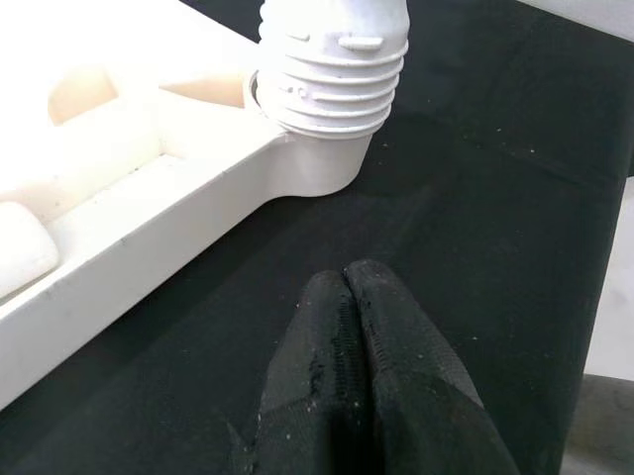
Tell me which of the surface at x=310, y=392 and the surface at x=326, y=133 sits nearer to the lens.
The surface at x=310, y=392
The surface at x=310, y=392 and the surface at x=539, y=26: distance? Measure in metres.
0.446 m
Please give distance of the surface at x=322, y=251 from the surface at x=467, y=334. Measure in metres.
0.074 m
I want to know how far the surface at x=376, y=36 is from the camera. Measure in metres.
0.152 m
The surface at x=537, y=110 to the surface at x=376, y=36, how far? Measure in metres.
0.209 m
What's the depth to the surface at x=467, y=334? Measure in metres.
0.156 m
Give me the range from the camera to the surface at x=322, y=251. Measure in metres.
0.194 m
Quick one: depth of the surface at x=537, y=110? Measure in metres.
0.303 m
